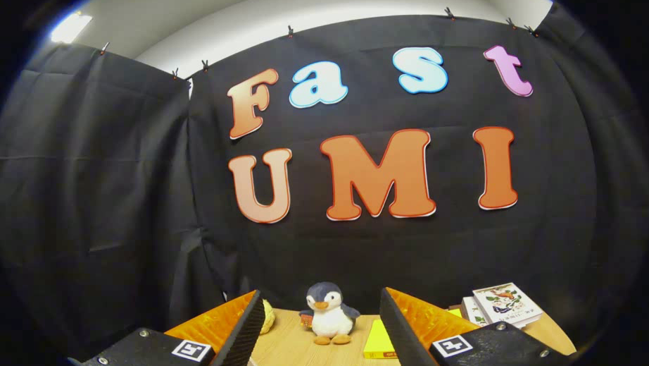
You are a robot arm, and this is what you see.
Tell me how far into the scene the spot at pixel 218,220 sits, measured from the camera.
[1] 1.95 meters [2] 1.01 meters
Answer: 2
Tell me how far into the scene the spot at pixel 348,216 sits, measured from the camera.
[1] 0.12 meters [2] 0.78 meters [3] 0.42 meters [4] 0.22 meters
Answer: 2
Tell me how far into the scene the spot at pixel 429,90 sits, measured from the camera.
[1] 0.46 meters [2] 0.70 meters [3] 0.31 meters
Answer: 2
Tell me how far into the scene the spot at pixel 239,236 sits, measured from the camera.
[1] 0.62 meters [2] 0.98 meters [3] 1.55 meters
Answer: 2
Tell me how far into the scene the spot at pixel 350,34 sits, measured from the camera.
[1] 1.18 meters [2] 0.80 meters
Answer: 2
